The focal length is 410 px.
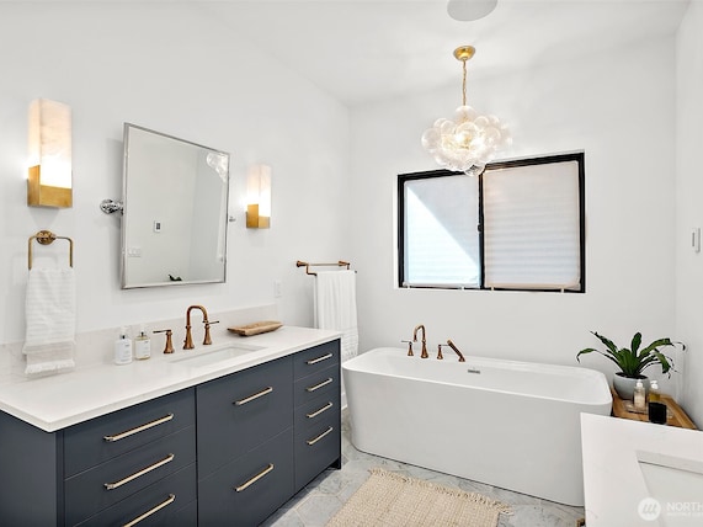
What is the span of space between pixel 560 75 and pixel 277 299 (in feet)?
8.61

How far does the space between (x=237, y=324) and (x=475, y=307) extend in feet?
6.10

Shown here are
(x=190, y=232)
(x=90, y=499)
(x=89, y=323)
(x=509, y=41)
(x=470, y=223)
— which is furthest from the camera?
(x=470, y=223)

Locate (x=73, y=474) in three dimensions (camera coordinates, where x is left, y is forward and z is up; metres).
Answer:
(0.84, 1.26, -0.64)

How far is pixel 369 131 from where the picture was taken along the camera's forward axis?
3762 millimetres

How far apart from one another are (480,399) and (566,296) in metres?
1.14

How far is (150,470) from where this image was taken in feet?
4.87

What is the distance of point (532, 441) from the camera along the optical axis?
229 cm

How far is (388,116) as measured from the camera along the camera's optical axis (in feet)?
12.0

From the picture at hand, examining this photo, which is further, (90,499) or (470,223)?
(470,223)

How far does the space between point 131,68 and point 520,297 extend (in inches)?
113

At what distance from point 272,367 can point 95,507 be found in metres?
0.89

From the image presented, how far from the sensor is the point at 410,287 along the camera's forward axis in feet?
11.9

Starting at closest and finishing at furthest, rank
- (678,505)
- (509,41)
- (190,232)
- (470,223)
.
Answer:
(678,505) < (190,232) < (509,41) < (470,223)

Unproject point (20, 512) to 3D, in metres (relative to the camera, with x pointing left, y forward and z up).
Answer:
(1.08, 1.36, -0.82)

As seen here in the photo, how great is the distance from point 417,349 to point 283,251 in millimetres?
1422

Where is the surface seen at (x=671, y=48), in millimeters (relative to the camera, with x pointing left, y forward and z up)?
(-2087, 2654, 1399)

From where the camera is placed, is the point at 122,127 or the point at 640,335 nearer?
the point at 122,127

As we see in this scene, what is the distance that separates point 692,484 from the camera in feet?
3.39

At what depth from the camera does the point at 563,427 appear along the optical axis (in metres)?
2.21

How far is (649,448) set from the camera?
3.69 feet

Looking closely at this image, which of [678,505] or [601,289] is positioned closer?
[678,505]

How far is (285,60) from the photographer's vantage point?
299cm
